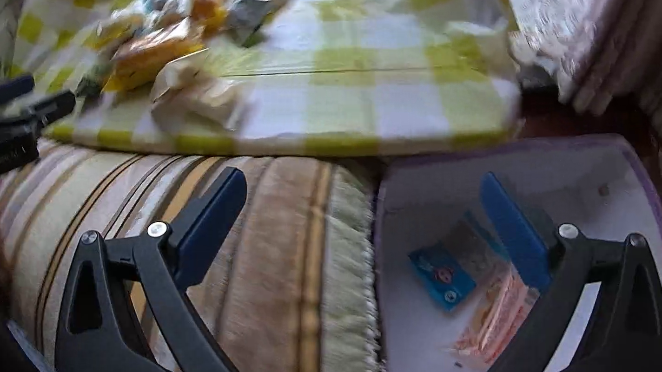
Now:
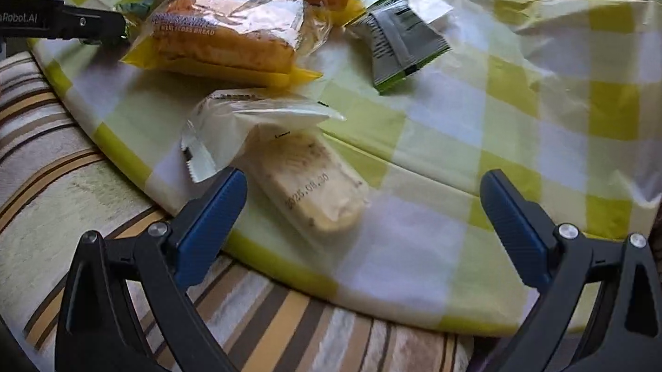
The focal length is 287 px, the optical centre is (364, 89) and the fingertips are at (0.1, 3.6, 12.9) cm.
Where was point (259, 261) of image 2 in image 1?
[193, 145]
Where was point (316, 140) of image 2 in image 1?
[212, 75]
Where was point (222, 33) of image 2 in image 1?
[148, 50]
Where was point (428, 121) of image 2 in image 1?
[277, 49]
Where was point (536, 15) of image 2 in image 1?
out of view
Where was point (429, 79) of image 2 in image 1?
[276, 29]
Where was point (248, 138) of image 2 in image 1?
[180, 77]
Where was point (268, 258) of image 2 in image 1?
[197, 140]
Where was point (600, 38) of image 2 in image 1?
out of view
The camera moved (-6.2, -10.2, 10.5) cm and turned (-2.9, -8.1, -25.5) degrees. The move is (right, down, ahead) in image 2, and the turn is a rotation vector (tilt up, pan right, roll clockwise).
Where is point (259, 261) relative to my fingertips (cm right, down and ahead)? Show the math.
Match in image 1: (193, 145)
Lens distortion: too large to triangulate
Depth by eye: about 11.0 cm
Right of the camera: about -4.9 cm
Down from the camera: about 8.0 cm
Offset = (right, down, depth) - fingertips = (-4.9, 8.0, 11.0) - (0.1, 3.6, 12.9) = (-5.0, 4.4, -1.9) cm
Would closing now pinch that exact spot? no
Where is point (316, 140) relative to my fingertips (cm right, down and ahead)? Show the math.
Match in image 1: (212, 75)
Lens distortion: too large to triangulate
Depth by eye: about 14.1 cm
Right of the camera = (x - centre x) * depth / focal length = (316 - 364) * 14.1 / 287 = -2.4 cm
Down from the camera = (y - centre y) * depth / focal length = (140 - 89) * 14.1 / 287 = 2.5 cm
Offset = (right, down, depth) - fingertips = (-2.4, 2.5, 14.1) - (0.1, 3.6, 12.9) = (-2.5, -1.1, 1.2) cm
Would closing now pinch that exact spot? maybe
